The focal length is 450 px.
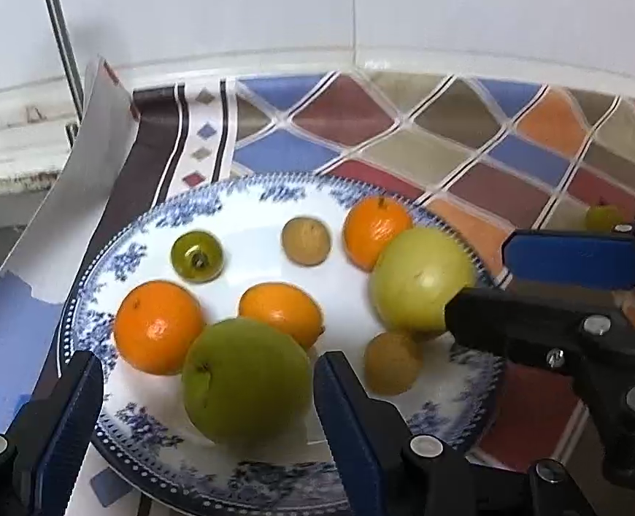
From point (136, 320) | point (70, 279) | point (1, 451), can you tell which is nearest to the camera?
point (1, 451)

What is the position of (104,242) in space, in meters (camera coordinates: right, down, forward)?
(-0.133, -0.009, 0.259)

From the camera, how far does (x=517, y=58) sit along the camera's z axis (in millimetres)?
391

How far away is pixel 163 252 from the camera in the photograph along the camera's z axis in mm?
241

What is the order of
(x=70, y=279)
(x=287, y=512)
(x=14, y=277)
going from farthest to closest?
(x=70, y=279), (x=14, y=277), (x=287, y=512)

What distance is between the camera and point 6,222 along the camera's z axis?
302 millimetres

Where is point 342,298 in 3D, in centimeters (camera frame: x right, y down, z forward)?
(1.3, 2.1, 22.8)

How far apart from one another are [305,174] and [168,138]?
140mm

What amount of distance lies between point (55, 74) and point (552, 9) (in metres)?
0.492

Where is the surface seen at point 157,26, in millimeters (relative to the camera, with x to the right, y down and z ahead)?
(-128, -201, 330)

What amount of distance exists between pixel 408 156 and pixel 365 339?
18.5 cm

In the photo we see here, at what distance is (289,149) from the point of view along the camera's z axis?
13.69 inches

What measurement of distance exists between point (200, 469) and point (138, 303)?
0.241 feet

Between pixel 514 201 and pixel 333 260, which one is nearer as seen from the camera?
pixel 333 260

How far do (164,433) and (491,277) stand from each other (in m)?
0.176

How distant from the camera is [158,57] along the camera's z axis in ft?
1.145

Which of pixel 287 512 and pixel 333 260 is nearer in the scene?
pixel 287 512

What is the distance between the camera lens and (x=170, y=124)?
36.2 cm

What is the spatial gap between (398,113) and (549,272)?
26.9 cm

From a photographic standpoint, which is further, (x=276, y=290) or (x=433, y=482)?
(x=276, y=290)

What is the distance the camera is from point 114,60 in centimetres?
34.2

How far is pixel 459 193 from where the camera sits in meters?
0.310

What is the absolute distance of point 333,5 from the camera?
0.343m
